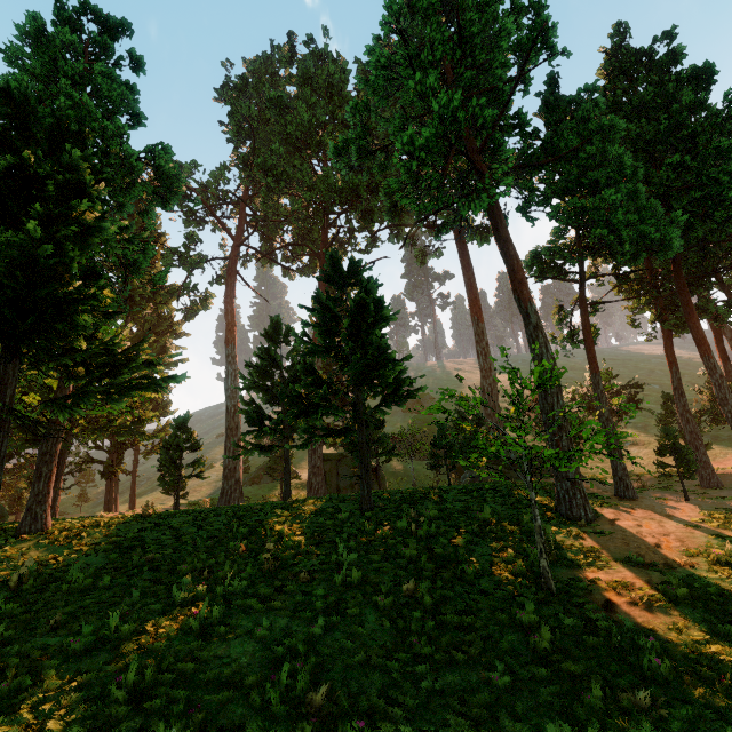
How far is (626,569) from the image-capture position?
9359 millimetres

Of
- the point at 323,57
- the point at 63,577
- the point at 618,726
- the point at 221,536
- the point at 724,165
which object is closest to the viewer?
the point at 618,726

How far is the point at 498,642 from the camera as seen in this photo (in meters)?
6.58

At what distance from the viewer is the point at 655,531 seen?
12.0 m

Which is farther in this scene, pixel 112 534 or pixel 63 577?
pixel 112 534

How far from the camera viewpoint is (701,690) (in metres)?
5.19

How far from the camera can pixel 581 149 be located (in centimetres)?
1916

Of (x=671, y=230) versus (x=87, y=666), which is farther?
(x=671, y=230)

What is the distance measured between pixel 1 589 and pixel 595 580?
15.0 m

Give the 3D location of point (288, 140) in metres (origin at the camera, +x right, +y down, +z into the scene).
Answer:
(-7.21, -21.10, 34.19)

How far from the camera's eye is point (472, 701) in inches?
209

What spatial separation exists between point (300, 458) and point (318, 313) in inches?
1489

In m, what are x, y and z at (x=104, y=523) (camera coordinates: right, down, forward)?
(-9.95, 5.99, 13.94)

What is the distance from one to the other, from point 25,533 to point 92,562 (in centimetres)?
348

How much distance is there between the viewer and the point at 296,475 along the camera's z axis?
1351 inches

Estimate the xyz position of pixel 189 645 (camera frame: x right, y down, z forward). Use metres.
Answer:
(-3.15, 4.98, 6.52)

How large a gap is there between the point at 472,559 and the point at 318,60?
161 feet

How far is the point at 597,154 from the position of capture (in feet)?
60.8

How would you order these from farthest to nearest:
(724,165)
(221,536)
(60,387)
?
(724,165) → (60,387) → (221,536)

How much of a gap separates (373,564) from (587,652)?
482 cm

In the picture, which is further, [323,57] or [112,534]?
[323,57]

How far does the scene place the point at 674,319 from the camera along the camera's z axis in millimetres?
24344

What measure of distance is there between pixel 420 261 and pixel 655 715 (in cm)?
4685
